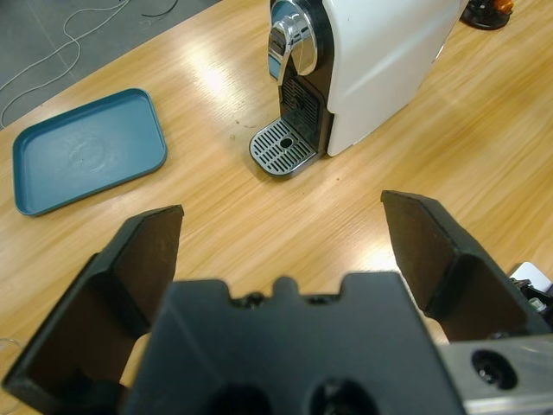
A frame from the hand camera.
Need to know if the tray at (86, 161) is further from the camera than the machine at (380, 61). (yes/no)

Yes

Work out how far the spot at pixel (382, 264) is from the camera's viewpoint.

From where the picture was taken, the spot at pixel (382, 264) is about 0.337 meters away.

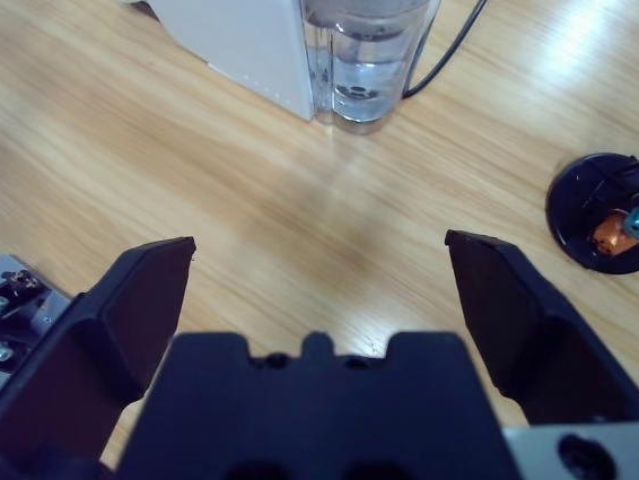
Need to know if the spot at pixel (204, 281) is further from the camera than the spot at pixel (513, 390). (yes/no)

Yes

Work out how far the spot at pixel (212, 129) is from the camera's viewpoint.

From where the picture was taken, the spot at pixel (212, 129) is about 0.343 meters away.

